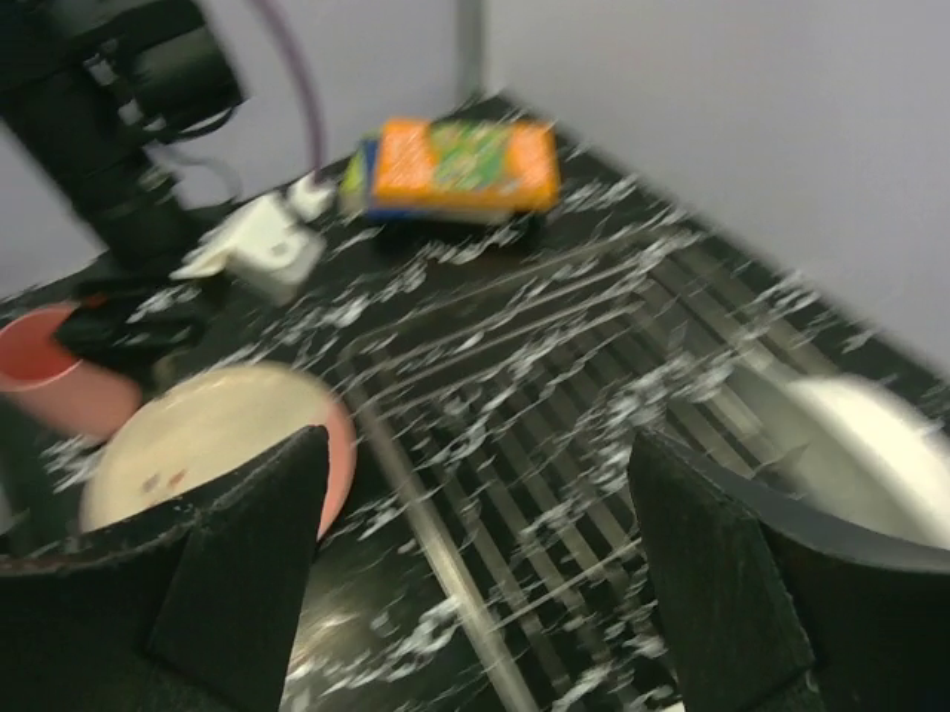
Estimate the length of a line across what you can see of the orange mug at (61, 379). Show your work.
Physical size ≈ 11.5 cm
Opposite edges: (14, 321), (108, 437)
Size in pixels = √((108 − 14)² + (437 − 321)²) = 149 px
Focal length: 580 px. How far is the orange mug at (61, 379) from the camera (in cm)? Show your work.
Depth = focal length × physical size / size in pixels = 580 × 11.5 / 149 = 44.8 cm
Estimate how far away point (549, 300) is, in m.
0.614
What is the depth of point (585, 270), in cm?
64.2
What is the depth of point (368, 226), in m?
0.680
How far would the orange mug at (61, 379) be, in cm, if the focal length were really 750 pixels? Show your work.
Depth = focal length × physical size / size in pixels = 750 × 11.5 / 149 = 57.9 cm
